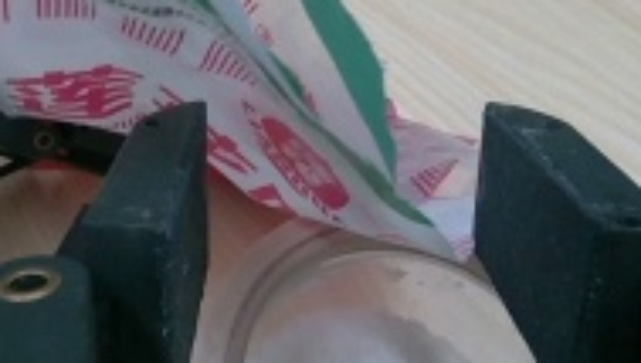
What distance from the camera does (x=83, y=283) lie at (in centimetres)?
6.8

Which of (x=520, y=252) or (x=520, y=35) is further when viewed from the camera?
(x=520, y=35)

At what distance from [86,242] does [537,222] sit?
50 mm

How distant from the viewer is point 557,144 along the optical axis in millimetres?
91

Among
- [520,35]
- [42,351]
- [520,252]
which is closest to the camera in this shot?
[42,351]

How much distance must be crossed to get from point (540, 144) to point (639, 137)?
0.793 ft

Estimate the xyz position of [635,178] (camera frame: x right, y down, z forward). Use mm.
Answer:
(122, -2, 294)

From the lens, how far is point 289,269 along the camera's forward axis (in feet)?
0.500

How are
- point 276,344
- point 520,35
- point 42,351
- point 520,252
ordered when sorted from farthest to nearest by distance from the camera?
point 520,35 > point 276,344 > point 520,252 > point 42,351

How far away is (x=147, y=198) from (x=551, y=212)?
0.143 ft

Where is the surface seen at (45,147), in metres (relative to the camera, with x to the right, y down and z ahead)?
(-0.073, -0.009, 0.193)

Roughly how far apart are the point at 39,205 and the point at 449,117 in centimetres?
16.5

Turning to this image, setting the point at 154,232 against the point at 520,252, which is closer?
the point at 154,232

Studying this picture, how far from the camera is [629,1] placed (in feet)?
1.195

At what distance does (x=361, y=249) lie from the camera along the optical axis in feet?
0.532

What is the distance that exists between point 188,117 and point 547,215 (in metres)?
0.047

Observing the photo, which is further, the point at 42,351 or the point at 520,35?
the point at 520,35

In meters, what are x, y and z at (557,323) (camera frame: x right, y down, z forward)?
(0.025, 0.015, 0.082)

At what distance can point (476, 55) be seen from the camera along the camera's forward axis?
0.331 meters

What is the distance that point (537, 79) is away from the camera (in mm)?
325

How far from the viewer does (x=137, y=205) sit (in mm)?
74

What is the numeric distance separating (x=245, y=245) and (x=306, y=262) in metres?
0.106

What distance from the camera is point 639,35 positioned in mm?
349
